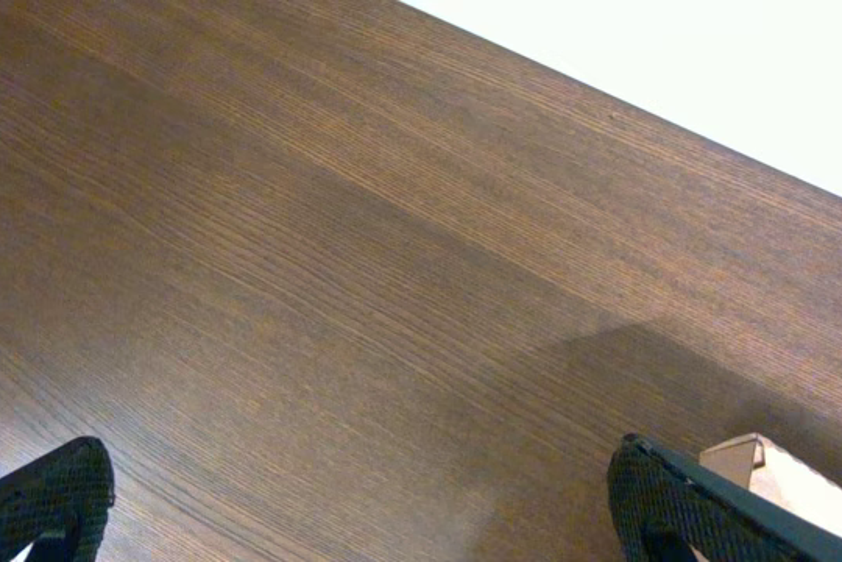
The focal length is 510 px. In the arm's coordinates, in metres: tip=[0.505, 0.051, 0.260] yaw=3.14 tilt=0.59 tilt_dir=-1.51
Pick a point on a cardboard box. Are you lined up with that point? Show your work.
Cardboard box: at (788, 472)
Spot straight below the gripper: (379, 381)
Offset right in the image: about 0.232 m
Offset up in the image: about -0.045 m
Image right, in the arm's axes = (cos(yaw), sin(yaw)) = (cos(3.14), sin(3.14)) = (-1.000, 0.002)
Image up, in the arm's axes = (-sin(yaw), cos(yaw)) = (-0.002, -1.000)
Move = offset right * image right + offset up * image up = 0.232 * (-1.000, 0.002) + (-0.045) * (-0.002, -1.000) = (-0.232, 0.045) m
Goal = tip + move = (0.505, 0.051) + (-0.232, 0.045) = (0.273, 0.096) m
Length of the move = sqrt((-0.232)^2 + 0.045^2) = 0.236 m
Lined up (within 0.02 m)? 0.236 >= 0.02, so no
